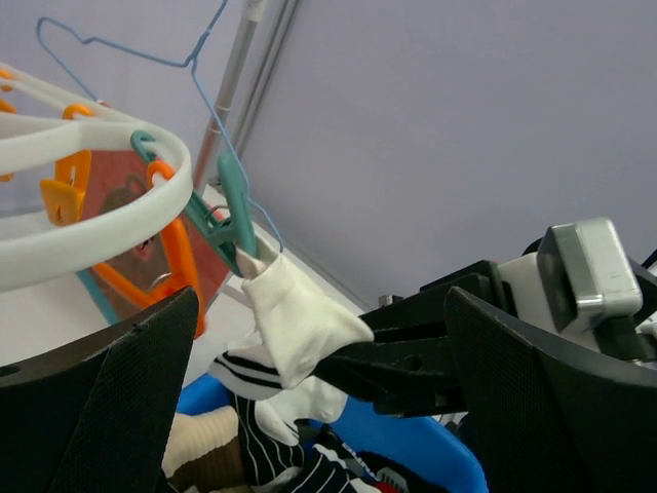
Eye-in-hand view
Question: What's the depth of the spot at pixel (x=532, y=46) in this frame? No need to be exact.
Answer: Approx. 0.66 m

Question: Estimate depth: the spot at pixel (x=3, y=364). No need to be exact.
Answer: Approx. 0.45 m

Question: Depth order question: does the spot at pixel (x=236, y=375) come after the spot at pixel (x=461, y=460) going away from the camera?
Answer: Nope

Question: Guess how far the spot at pixel (x=108, y=171) is from the lens. No need to be exact.
Answer: Approx. 0.51 m

Question: Estimate how far from the lens the spot at pixel (x=224, y=299) is. No need to be exact.
Answer: Approx. 0.68 m

Question: Roughly how far is the spot at pixel (x=532, y=46) from the spot at pixel (x=236, y=375) in the actual scene? No need to be exact.
Answer: Approx. 0.71 m

Question: What's the camera's distance to the spot at pixel (x=447, y=162)? No need to be exact.
Answer: Approx. 0.77 m

